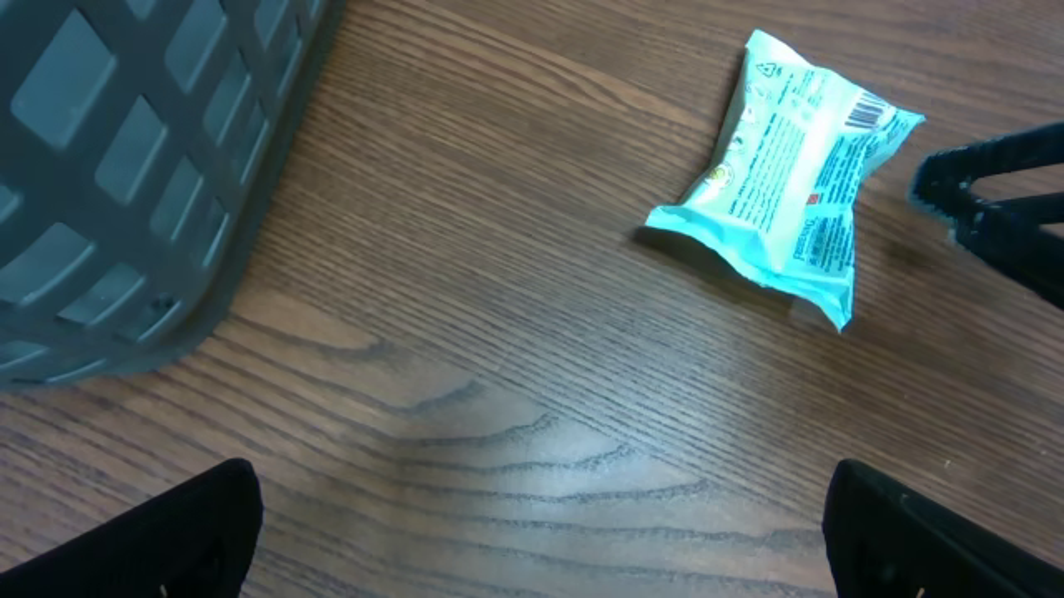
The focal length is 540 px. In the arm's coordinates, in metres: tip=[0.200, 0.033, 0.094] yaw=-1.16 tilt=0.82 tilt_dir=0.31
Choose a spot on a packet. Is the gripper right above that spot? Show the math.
Packet: pixel (810, 133)
Going straight down, the gripper lands at: (498, 495)
Error right in the picture ~ 0.127 m
Error up in the picture ~ 0.146 m
Picture right, in the arm's axes = (cos(yaw), sin(yaw)) = (cos(-1.16), sin(-1.16)) = (0.399, -0.917)
Picture up, in the arm's axes = (-sin(yaw), cos(yaw)) = (0.917, 0.399)
Move = error right * picture right + error up * picture up = 0.127 * (0.399, -0.917) + 0.146 * (0.917, 0.399) = (0.185, -0.058) m
New position = tip + move = (0.200, 0.033) + (0.185, -0.058) = (0.385, -0.025) m
Distance to move = sqrt(0.185**2 + (-0.058)**2) = 0.194 m
Lined up (within 0.02 m)? 0.194 >= 0.02, so no
